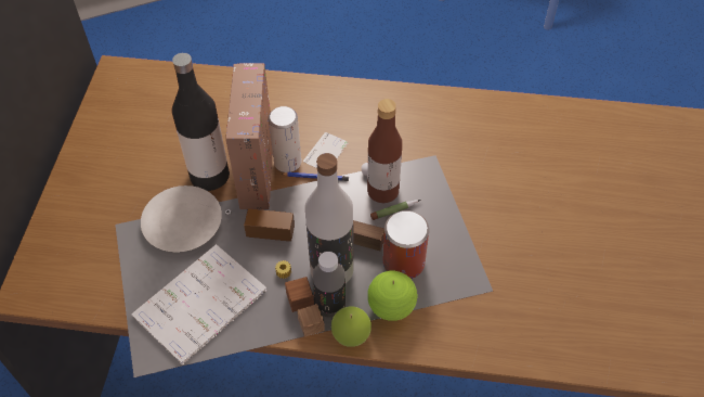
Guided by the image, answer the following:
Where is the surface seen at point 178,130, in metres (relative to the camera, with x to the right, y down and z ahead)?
(-0.302, -0.118, 1.410)

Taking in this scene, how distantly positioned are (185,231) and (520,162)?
645 mm

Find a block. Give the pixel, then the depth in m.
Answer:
(269, 225), 1.431 m

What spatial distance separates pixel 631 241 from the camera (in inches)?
57.32

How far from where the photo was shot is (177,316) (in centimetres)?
135.8

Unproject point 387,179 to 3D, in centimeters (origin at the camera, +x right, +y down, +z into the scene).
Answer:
(6.2, -3.4, 144.9)

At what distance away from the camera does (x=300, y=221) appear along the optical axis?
1482 millimetres

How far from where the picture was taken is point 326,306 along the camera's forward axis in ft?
4.383

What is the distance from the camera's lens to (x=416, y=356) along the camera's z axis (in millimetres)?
1325

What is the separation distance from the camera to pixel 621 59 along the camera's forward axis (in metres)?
2.688

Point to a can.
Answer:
[405,243]

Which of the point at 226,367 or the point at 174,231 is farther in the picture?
the point at 226,367

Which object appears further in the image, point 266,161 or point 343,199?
point 266,161

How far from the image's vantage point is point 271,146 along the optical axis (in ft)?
5.081

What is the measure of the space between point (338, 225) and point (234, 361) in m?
0.929

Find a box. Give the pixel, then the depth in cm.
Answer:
(250, 136), 134.0 cm

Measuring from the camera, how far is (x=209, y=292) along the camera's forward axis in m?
1.385

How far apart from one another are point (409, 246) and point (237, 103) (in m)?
0.380

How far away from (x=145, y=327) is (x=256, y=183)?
31.1cm
